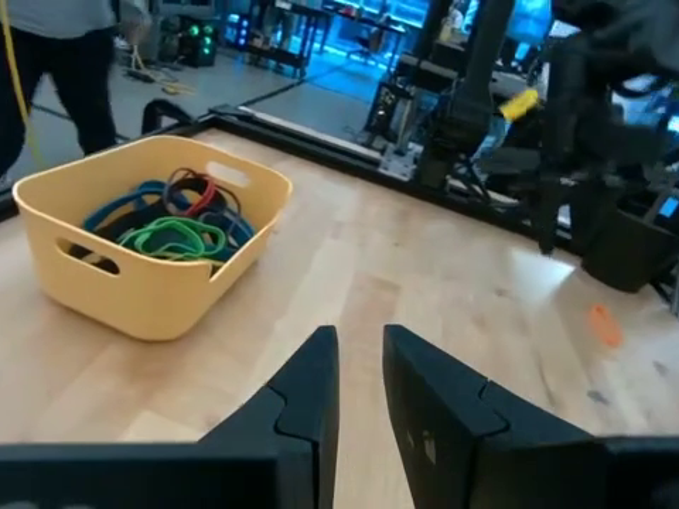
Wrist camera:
Compute the depth of the point at x=252, y=71 in camera coordinates.

about 489.6 centimeters

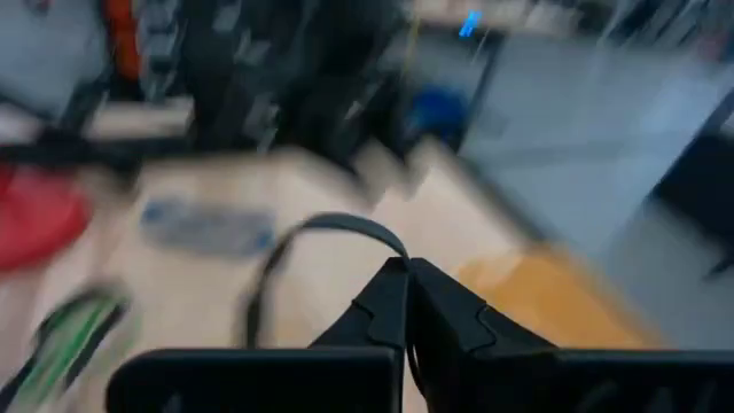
Compute the depth of the point at x=547, y=228 in camera coordinates.

about 199.5 centimeters

